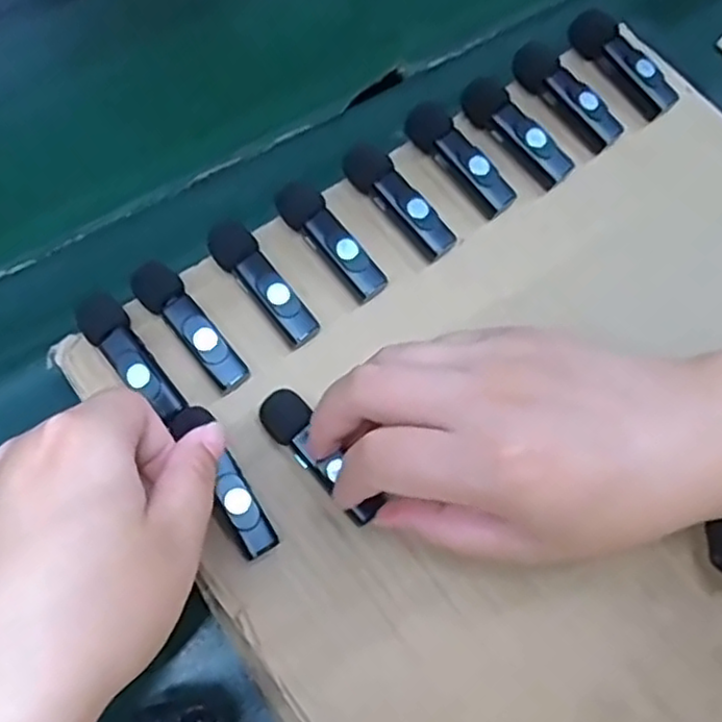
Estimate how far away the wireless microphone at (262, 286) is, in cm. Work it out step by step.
Edges: (215, 226), (310, 339)
Actual span parallel to the image plane ≈ 6.6 cm
Apparent span = sqrt((310 - 215)^2 + (339 - 226)^2) = 148 px
Focal length ≈ 730 px
Depth = focal length * actual span / apparent span = 730 * 6.6 / 148 = 32.6 cm
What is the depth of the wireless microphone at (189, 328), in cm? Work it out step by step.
Edges: (139, 267), (243, 381)
Actual span parallel to the image plane ≈ 6.7 cm
Apparent span = sqrt((243 - 139)^2 + (381 - 267)^2) = 154 px
Depth = focal length * actual span / apparent span = 730 * 6.7 / 154 = 31.8 cm
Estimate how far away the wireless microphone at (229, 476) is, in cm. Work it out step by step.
Edges: (182, 409), (267, 552)
Actual span parallel to the image plane ≈ 6.7 cm
Apparent span = sqrt((267 - 182)^2 + (552 - 409)^2) = 166 px
Depth = focal length * actual span / apparent span = 730 * 6.7 / 166 = 29.5 cm
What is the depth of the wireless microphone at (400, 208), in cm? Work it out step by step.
Edges: (350, 150), (449, 249)
Actual span parallel to the image plane ≈ 6.6 cm
Apparent span = sqrt((449 - 350)^2 + (249 - 150)^2) = 140 px
Depth = focal length * actual span / apparent span = 730 * 6.6 / 140 = 34.4 cm
